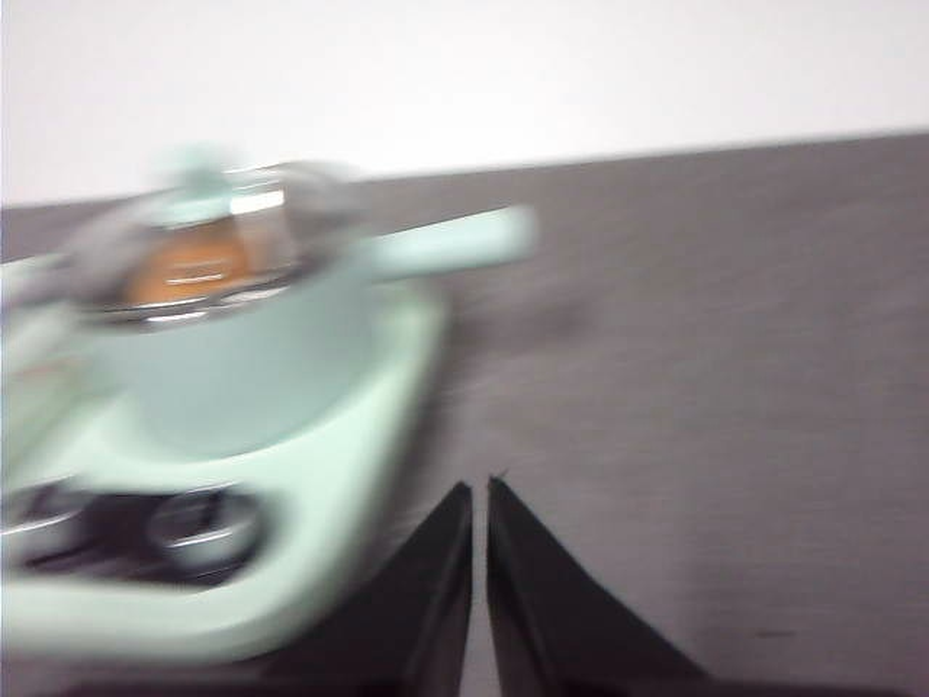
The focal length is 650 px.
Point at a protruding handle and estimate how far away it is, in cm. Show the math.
Position in the image: (488, 238)
Edges: (450, 220), (460, 268)
Size in pixels = sqrt((460 - 450)^2 + (268 - 220)^2) = 49 px
Real size ≈ 2.7 cm
Depth = focal length * real size / size in pixels = 650 * 2.7 / 49 = 35.8 cm
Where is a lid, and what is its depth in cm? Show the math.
Position in the image: (218, 243)
Edges: (74, 281), (343, 180)
Size in pixels = sqrt((343 - 74)^2 + (281 - 180)^2) = 287 px
Real size ≈ 14.6 cm
Depth = focal length * real size / size in pixels = 650 * 14.6 / 287 = 33.1 cm
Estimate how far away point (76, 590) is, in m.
0.277
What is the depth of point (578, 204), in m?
0.634
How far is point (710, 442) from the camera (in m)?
0.369
